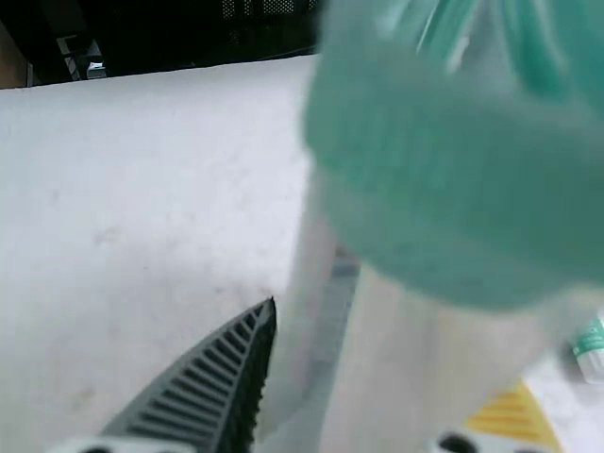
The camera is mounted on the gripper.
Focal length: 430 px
> What depth does the camera see point (x=577, y=393) at in centimeters?
23.5 centimeters
> Work out how far point (x=126, y=390) is from the camera's viewpoint. (in centimeters)
23.1 centimeters
> Compute the norm of the vector from point (x=58, y=159) to point (x=173, y=117). (in centimeters)
10.2 centimeters
> Please compute the straight-line distance between point (x=88, y=190) and point (x=218, y=226). (in centimeters)
11.0 centimeters
> How far from point (x=160, y=257) is point (x=577, y=393) in centimeters?
26.4 centimeters
> Is point (x=173, y=117) farther from the camera than point (x=88, y=190)? Write 1 for yes and 0 for no.
1
